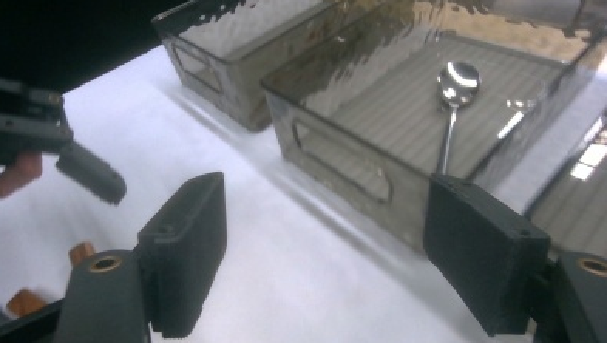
1. Is the camera more than 70 centimetres away from the spoon at (454, 102)? (yes/no)
no
2. How far is the spot at pixel (170, 144) to the spoon at (454, 102)?
Going straight from the spot at pixel (170, 144) to the spoon at (454, 102) covers 26.6 centimetres.
3. Range to the spot at pixel (326, 93)?
The camera sees the spot at pixel (326, 93) at a depth of 29.8 centimetres.
4. Along the viewing direction, how far away is the spot at pixel (524, 88)?
Along the camera's viewing axis, the spot at pixel (524, 88) is 30.7 centimetres out.
5. Estimate, in the real 3D scene, the distance from the spot at pixel (524, 88) to the spot at pixel (229, 161).
The estimated distance from the spot at pixel (229, 161) to the spot at pixel (524, 88) is 27.4 centimetres.
6. Could you tell me how far apart the spot at pixel (139, 85) and the spot at pixel (326, 93) really are?
The 3D distance between the spot at pixel (139, 85) and the spot at pixel (326, 93) comes to 24.8 centimetres.
